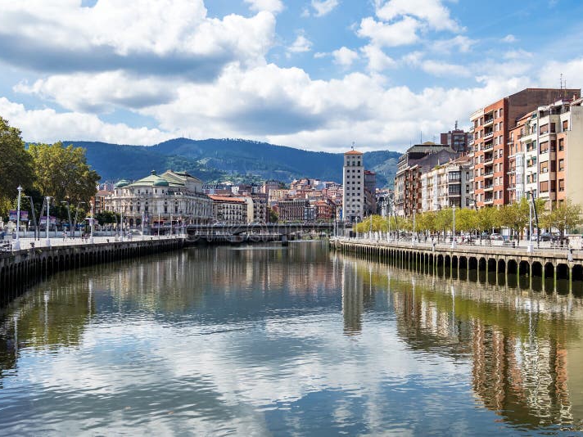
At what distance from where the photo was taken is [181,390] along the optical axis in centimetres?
2715

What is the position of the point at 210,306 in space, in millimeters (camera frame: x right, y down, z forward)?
(-6449, 7047, 54167)

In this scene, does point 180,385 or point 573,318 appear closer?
point 180,385

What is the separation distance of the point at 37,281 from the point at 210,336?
1542 inches

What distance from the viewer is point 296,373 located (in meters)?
29.8

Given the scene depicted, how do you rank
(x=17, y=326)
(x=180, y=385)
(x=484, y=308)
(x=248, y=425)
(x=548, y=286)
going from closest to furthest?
1. (x=248, y=425)
2. (x=180, y=385)
3. (x=17, y=326)
4. (x=484, y=308)
5. (x=548, y=286)

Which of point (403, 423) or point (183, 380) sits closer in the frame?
point (403, 423)

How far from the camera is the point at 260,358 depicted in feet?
108

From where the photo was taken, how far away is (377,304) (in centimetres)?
5528

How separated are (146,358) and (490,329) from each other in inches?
820

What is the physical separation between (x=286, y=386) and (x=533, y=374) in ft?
35.7

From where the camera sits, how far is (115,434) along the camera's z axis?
22209 mm

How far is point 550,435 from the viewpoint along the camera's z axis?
21638mm

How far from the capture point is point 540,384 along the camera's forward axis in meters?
27.6

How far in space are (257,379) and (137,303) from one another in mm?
29437

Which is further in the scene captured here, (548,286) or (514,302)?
(548,286)

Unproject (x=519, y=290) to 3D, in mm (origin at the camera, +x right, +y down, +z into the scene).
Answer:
(20970, 6667, 61697)

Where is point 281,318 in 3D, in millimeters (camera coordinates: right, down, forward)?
(-705, 6947, 46772)

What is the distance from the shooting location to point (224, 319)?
46.1m

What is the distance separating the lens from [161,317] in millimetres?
46871

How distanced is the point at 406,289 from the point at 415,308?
16.0 metres

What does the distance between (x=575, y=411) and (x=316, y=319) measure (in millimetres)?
23964

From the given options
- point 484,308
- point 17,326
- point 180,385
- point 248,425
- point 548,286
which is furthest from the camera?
point 548,286
